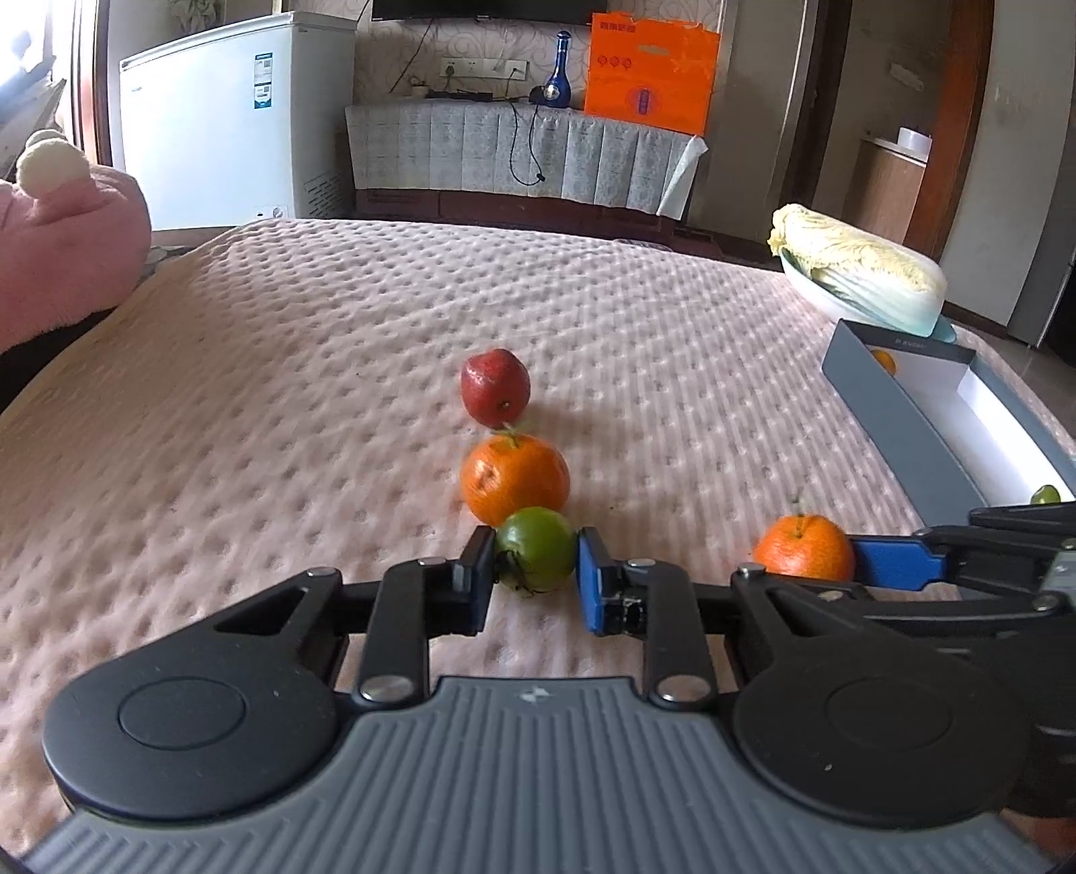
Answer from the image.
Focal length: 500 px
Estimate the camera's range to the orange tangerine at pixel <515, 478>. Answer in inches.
About 6.9in

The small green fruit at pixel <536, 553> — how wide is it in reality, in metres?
About 0.022m

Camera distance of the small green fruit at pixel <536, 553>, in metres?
About 0.145m

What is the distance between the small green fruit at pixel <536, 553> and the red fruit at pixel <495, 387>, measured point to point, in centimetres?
About 9.7cm

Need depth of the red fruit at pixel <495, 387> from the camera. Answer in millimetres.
About 223mm

